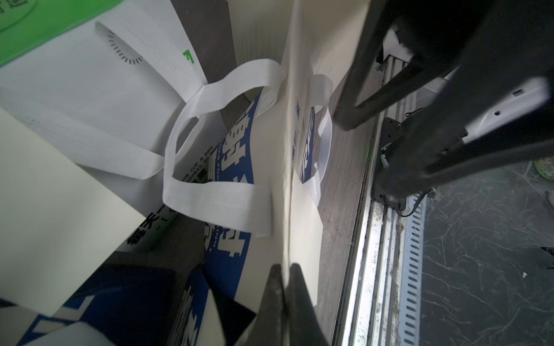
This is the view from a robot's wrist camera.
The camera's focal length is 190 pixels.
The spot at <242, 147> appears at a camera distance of 149 millimetres.
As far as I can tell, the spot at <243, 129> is 156 millimetres from the camera.
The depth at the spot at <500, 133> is 71 millimetres.
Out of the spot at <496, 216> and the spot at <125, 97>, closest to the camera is the spot at <125, 97>.
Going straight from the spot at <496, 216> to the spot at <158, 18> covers 662 millimetres.
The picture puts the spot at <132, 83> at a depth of 159 millimetres.
